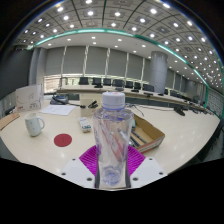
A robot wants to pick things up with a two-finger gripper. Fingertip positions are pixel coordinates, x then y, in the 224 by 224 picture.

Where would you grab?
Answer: [[77, 128], [93, 127]]

